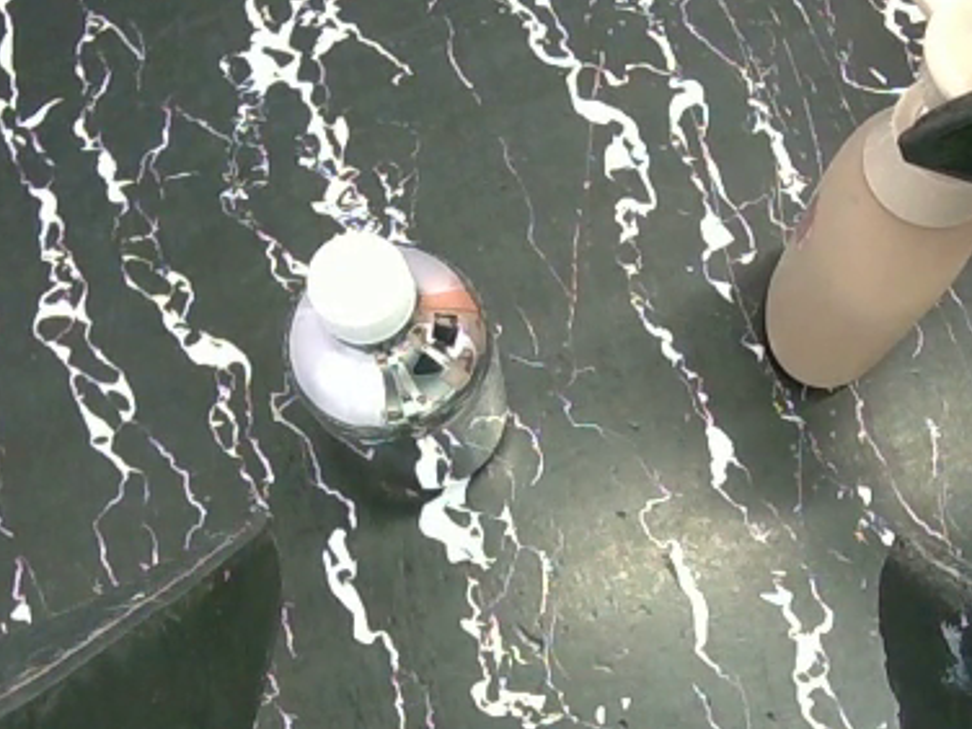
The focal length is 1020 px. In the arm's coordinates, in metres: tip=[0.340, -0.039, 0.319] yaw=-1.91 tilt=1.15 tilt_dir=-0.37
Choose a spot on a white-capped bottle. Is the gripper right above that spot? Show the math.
White-capped bottle: pixel (394, 365)
Going straight down, the gripper lands at: (551, 655)
Error right in the image ≈ -0.055 m
Error up in the image ≈ 0.087 m
Image right, in the arm's axes = (cos(yaw), sin(yaw)) = (cos(-1.91), sin(-1.91)) = (-0.333, -0.943)
Image up, in the arm's axes = (-sin(yaw), cos(yaw)) = (0.943, -0.333)
Move = error right × image right + error up × image up = -0.055 × (-0.333, -0.943) + 0.087 × (0.943, -0.333) = (0.100, 0.023) m
Goal = tip + move = (0.340, -0.039) + (0.100, 0.023) = (0.440, -0.016) m
Length of the move = √(0.100² + 0.023²) = 0.103 m
Lined up (within 0.02 m)? 0.103 ≥ 0.02, so no
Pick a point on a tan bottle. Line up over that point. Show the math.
Tan bottle: pixel (890, 233)
Going straight down, the gripper lands at: (551, 655)
Error right in the image ≈ 0.113 m
Error up in the image ≈ 0.135 m
Image right, in the arm's axes = (cos(yaw), sin(yaw)) = (cos(-1.91), sin(-1.91)) = (-0.333, -0.943)
Image up, in the arm's axes = (-sin(yaw), cos(yaw)) = (0.943, -0.333)
Move = error right × image right + error up × image up = 0.113 × (-0.333, -0.943) + 0.135 × (0.943, -0.333) = (0.090, -0.152) m
Goal = tip + move = (0.340, -0.039) + (0.090, -0.152) = (0.430, -0.191) m
Length of the move = √(0.090² + (-0.152)²) = 0.177 m
Lined up before moving (within 0.02 m)? 0.177 ≥ 0.02, so no
